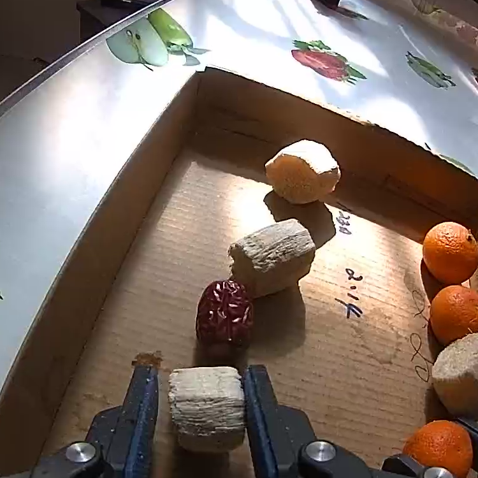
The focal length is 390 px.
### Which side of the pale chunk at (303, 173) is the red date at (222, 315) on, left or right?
left

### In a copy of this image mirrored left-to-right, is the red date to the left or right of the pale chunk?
right

